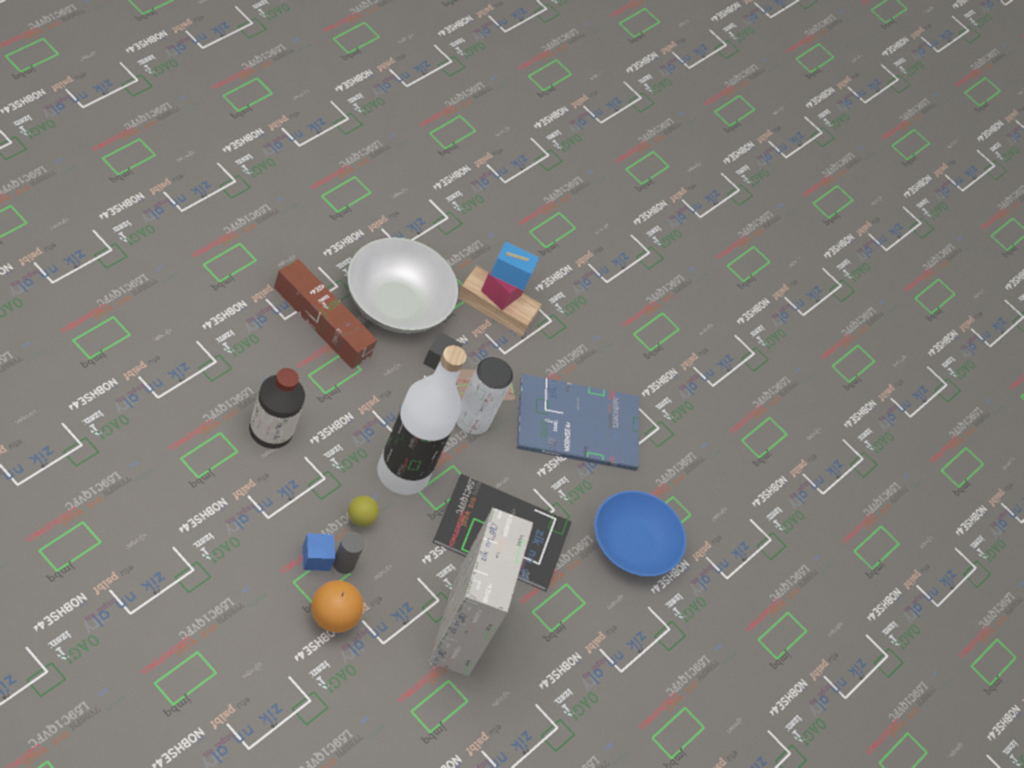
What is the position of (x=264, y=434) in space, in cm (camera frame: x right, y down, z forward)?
(-34.2, 7.0, 252.2)

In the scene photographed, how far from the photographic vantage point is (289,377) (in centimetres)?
245.6

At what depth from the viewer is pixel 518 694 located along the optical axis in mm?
2447

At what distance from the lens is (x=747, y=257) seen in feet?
9.80

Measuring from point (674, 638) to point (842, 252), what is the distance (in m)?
0.82

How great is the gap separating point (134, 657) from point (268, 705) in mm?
181

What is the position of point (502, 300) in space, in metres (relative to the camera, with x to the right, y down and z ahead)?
(-0.014, -0.125, 2.733)

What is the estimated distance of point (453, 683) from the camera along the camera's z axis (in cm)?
243.0

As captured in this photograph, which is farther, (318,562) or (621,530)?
(621,530)

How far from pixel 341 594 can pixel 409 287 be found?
0.57 metres

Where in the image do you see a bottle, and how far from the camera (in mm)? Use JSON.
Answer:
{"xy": [277, 409], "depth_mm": 2469}

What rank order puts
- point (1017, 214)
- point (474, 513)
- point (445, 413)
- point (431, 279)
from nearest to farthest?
1. point (445, 413)
2. point (474, 513)
3. point (431, 279)
4. point (1017, 214)

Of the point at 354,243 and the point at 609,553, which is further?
the point at 354,243

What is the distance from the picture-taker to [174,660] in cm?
234.1

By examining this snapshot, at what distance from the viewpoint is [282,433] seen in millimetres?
2519

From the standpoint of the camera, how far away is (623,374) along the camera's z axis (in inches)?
109.74

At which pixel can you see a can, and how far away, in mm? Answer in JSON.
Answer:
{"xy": [484, 395], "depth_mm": 2564}

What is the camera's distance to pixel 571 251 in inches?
113.87

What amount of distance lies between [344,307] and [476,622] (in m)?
0.57
